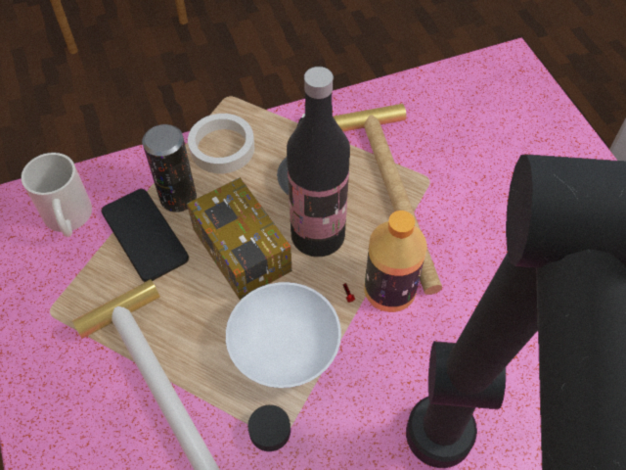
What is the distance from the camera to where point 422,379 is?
0.901m

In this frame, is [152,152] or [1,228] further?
[1,228]

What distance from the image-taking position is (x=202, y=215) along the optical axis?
3.142 ft

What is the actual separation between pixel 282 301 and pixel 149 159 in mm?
253

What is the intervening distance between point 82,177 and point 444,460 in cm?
64.7

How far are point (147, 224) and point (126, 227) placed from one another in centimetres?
2.8

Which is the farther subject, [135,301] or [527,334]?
[135,301]

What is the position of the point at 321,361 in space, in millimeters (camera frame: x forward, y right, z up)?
(897, 10, -156)

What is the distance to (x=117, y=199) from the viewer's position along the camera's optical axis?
104.3 cm

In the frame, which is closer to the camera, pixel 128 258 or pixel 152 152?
pixel 152 152

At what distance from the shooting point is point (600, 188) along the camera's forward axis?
360 mm

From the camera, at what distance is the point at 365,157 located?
109.4 cm

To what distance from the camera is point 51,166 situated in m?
1.006

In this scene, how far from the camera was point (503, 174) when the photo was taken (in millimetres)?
1076

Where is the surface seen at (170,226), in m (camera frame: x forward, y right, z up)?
(1.027, -0.201, 0.012)

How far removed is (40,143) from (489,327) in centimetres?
196.2

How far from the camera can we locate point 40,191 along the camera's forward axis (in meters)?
1.021
